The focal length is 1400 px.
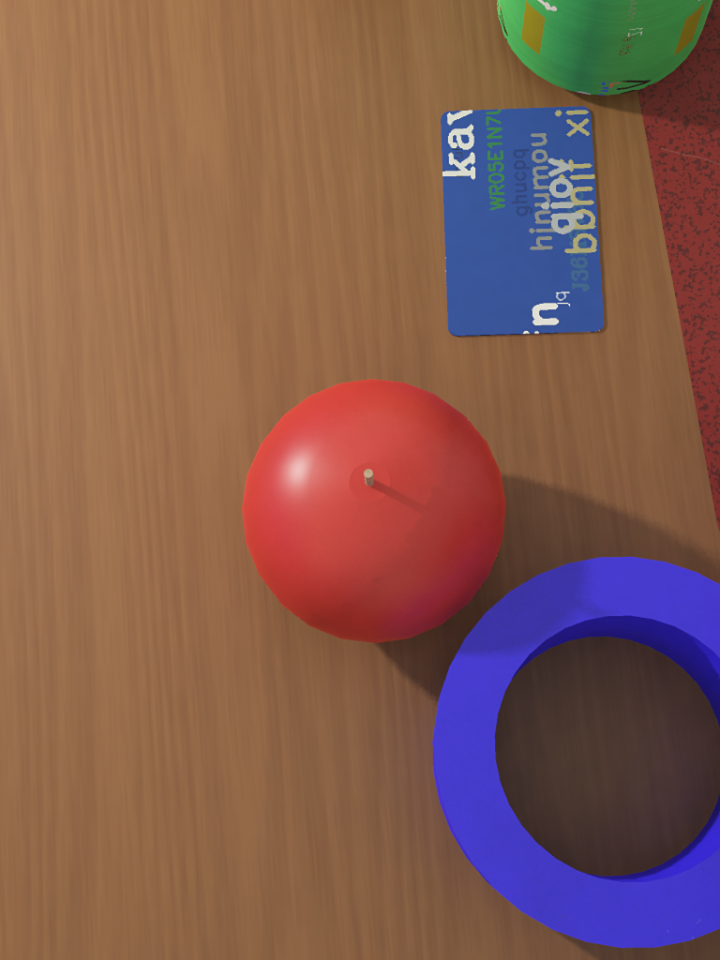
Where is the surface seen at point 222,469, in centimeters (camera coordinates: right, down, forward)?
(-4.7, -0.4, 47.9)

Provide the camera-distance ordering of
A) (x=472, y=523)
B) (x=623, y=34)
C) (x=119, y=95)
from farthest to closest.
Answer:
(x=119, y=95) > (x=623, y=34) > (x=472, y=523)

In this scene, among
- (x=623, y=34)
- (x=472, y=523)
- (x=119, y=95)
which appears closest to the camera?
(x=472, y=523)

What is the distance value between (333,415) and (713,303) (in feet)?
0.514

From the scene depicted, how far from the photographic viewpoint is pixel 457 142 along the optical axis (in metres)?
0.503

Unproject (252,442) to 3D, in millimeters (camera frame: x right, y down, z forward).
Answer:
(-37, -13, 480)

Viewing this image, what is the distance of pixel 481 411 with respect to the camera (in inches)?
18.88

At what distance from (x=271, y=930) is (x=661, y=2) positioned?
1.049 feet

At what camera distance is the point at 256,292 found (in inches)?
19.43

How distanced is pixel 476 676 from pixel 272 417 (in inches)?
4.92

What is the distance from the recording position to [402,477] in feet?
1.308

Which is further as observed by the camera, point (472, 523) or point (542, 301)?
point (542, 301)

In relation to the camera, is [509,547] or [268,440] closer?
[268,440]

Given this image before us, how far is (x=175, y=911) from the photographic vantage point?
444mm

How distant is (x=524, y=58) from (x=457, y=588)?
0.673ft

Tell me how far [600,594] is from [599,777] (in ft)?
0.232

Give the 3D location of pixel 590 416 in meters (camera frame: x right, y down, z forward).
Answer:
(0.079, -0.022, 0.477)

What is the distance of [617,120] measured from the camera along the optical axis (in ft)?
1.651

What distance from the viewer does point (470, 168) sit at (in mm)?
500

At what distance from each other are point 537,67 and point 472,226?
2.43 inches

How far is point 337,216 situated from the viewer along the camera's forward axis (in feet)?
1.638

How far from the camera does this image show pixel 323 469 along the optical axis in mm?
401
